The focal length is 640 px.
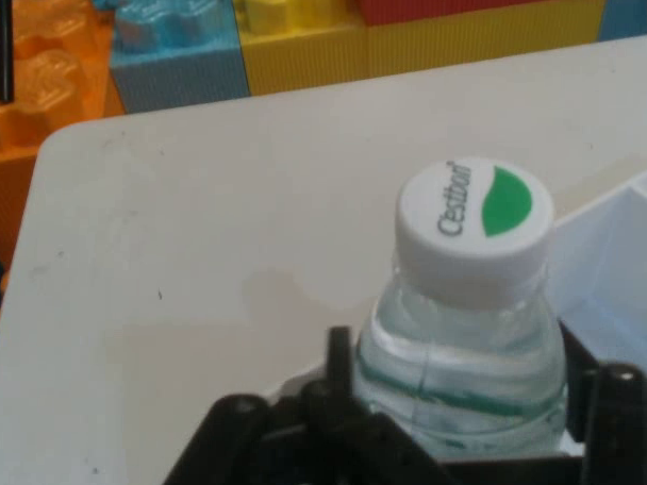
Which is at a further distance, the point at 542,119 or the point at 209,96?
the point at 209,96

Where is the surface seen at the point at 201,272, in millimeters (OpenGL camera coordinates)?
(-72, -18, -380)

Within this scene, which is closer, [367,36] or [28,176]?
[28,176]

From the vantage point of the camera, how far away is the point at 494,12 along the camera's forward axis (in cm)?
75.9

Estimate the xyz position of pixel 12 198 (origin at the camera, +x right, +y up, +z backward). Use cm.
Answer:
(-31.7, 4.5, -66.5)

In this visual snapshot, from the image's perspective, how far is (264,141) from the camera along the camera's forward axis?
1.525ft

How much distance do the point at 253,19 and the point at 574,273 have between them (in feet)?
1.796

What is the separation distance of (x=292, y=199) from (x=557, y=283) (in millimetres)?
178

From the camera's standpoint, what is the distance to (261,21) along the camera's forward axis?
0.745m

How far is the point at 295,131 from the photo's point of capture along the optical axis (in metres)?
0.471

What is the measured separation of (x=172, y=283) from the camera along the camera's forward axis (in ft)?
1.236

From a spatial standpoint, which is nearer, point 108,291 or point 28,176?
point 108,291

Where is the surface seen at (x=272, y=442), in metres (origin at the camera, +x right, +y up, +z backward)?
(-0.010, -0.039, -0.126)

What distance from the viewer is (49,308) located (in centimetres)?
36.9

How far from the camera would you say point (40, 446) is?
1.014 ft

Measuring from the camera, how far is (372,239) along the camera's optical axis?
0.391 meters

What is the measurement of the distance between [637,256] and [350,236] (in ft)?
0.521

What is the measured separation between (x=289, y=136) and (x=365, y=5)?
33.8 cm

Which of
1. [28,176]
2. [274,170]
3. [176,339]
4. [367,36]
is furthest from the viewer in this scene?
[367,36]

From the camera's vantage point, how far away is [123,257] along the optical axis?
1.292 feet

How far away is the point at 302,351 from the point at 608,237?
16.1cm

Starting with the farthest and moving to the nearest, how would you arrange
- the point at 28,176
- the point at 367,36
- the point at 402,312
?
1. the point at 367,36
2. the point at 28,176
3. the point at 402,312

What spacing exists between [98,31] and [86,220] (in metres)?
0.469
